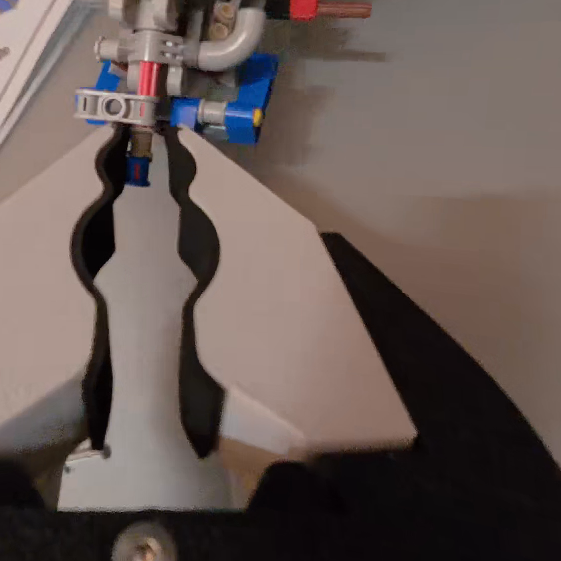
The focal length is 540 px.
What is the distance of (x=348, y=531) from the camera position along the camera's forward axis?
0.060m

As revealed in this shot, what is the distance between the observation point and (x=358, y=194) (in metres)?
0.211

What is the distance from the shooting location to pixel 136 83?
0.132 metres

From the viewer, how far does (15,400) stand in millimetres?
65

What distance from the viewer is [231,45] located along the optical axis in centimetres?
13.6

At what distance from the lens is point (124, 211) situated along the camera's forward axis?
0.672 feet

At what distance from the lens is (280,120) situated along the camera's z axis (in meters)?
0.212

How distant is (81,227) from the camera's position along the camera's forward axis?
0.092 m
